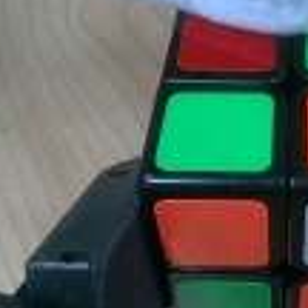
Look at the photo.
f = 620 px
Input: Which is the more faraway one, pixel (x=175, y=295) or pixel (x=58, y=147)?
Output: pixel (x=58, y=147)
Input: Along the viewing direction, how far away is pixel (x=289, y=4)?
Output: 8.4 cm
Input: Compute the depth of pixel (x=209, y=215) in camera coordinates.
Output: 7.1 cm
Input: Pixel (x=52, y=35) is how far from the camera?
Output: 22.8 cm
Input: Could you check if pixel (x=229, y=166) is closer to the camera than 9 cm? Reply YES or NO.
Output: YES
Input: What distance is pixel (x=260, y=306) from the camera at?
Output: 8.4 cm
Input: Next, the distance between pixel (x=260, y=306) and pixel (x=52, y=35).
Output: 16.4 cm
